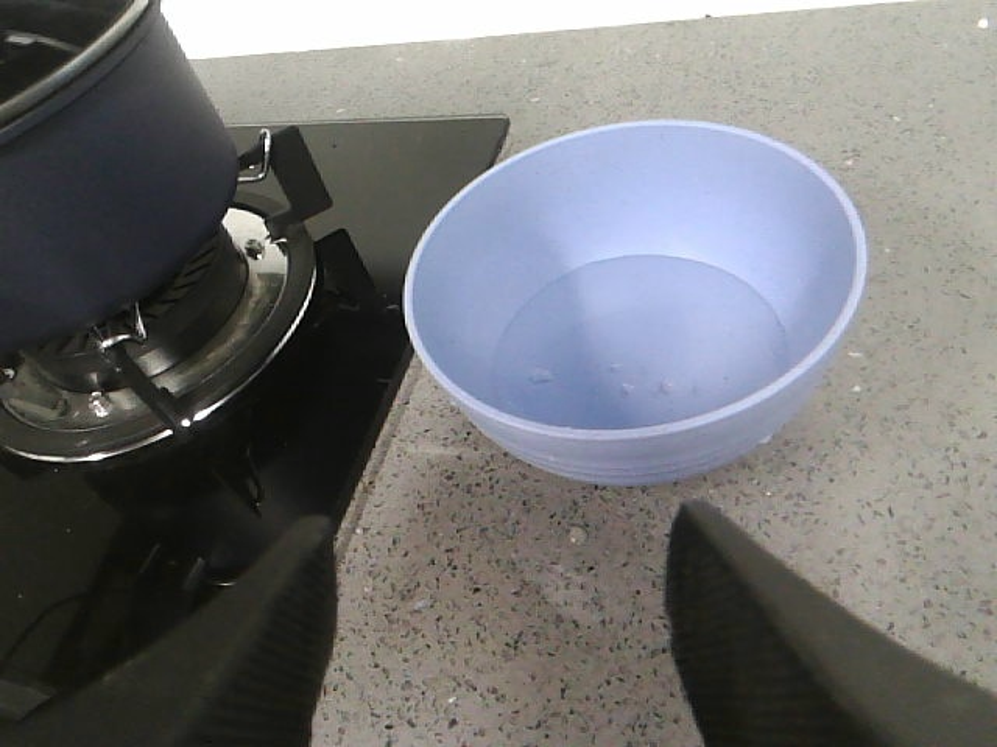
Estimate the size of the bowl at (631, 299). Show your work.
Physical size ≈ 14.0 cm
Opposite edges: (404, 301), (859, 301)
Size in the image = 859 − 404 = 455 px
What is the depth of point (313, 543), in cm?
10.0
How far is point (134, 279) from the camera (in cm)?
29.5
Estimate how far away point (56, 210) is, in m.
0.264
